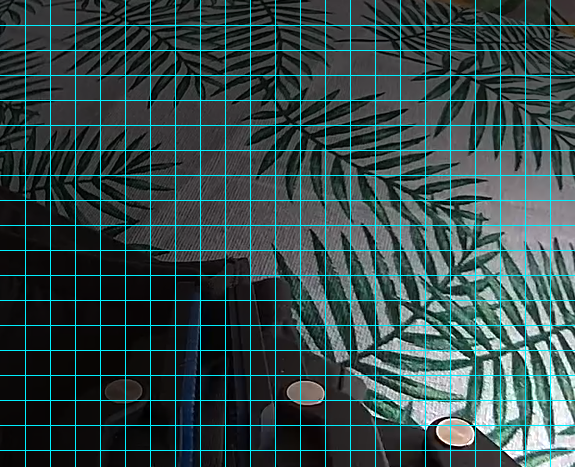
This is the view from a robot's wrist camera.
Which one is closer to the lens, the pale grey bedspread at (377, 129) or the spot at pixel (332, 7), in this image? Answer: pale grey bedspread at (377, 129)
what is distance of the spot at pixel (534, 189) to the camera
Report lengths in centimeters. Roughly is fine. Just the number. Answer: 20
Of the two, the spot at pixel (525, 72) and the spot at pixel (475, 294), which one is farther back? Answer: spot at pixel (525, 72)
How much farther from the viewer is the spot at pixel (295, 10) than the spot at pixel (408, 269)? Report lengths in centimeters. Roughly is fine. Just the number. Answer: 11
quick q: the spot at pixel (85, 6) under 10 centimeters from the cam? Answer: No
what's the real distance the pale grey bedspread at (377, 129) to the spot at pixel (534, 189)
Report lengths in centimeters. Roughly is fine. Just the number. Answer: 7
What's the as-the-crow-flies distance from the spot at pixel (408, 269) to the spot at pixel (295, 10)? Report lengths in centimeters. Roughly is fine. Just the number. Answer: 19
